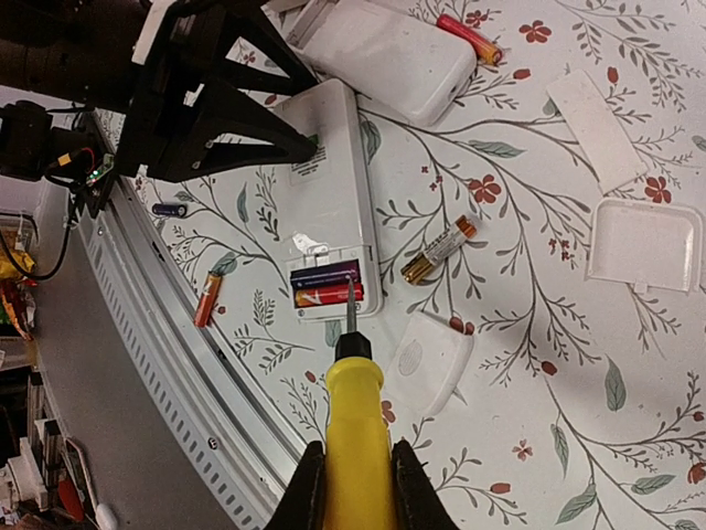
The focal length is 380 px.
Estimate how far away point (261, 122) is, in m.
0.161
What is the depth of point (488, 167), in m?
0.176
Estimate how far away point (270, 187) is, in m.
0.243
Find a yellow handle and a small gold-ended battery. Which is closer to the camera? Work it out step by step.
Yellow handle: at (359, 469), depth ~ 7.6 cm
Small gold-ended battery: at (461, 231), depth ~ 17.4 cm
Compare the depths: 7.6 < 17.4
Answer: yellow handle
